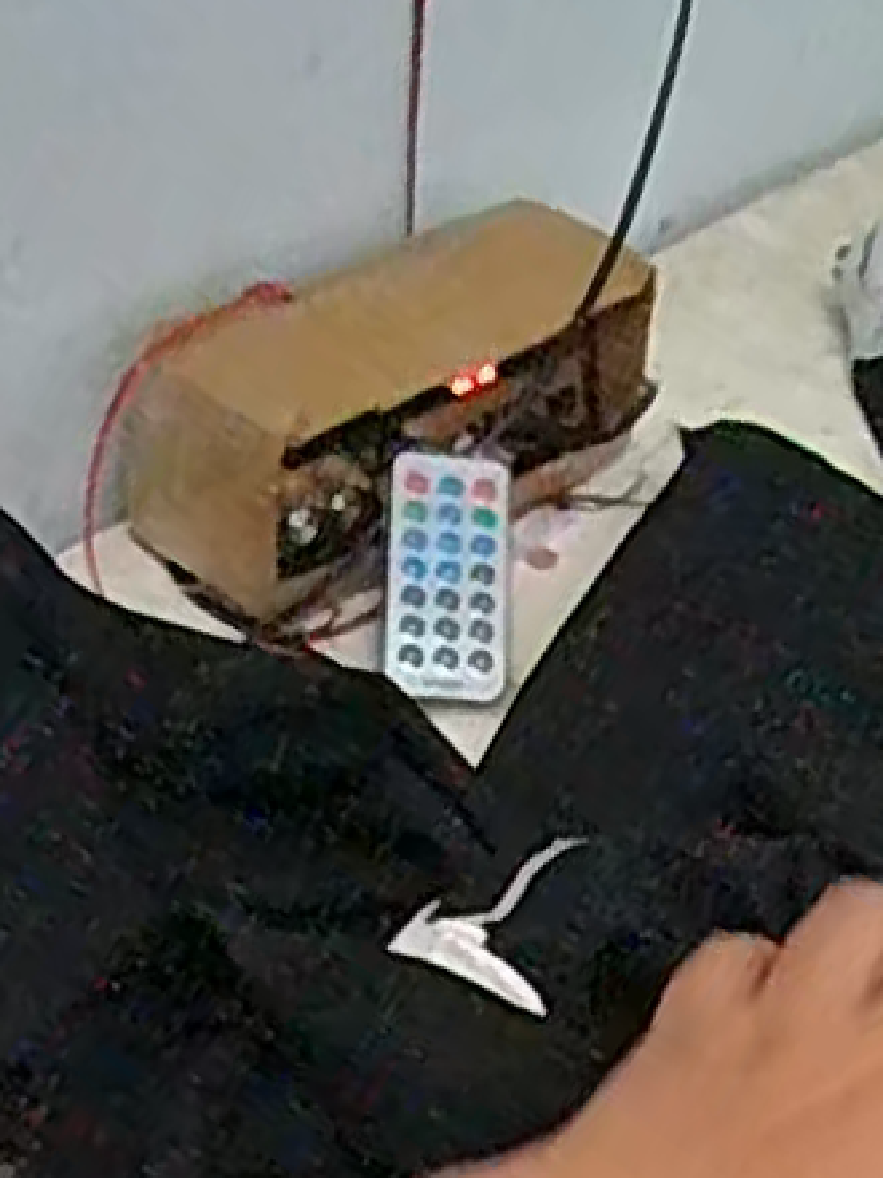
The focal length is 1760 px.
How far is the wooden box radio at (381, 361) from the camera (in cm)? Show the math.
Edges: (138, 543), (640, 253)
Physical span across the line of sight ≈ 19.9 cm
Span in the image = √((640 − 138)² + (543 − 253)²) = 580 px
Depth = focal length × physical span ÷ span in the image = 1760 × 19.9 ÷ 580 = 60.4 cm
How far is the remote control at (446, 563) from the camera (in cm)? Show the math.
Edges: (452, 455), (441, 703)
Physical span across the line of sight ≈ 8.0 cm
Span in the image = √((452 − 441)² + (703 − 455)²) = 248 px
Depth = focal length × physical span ÷ span in the image = 1760 × 8.0 ÷ 248 = 56.8 cm
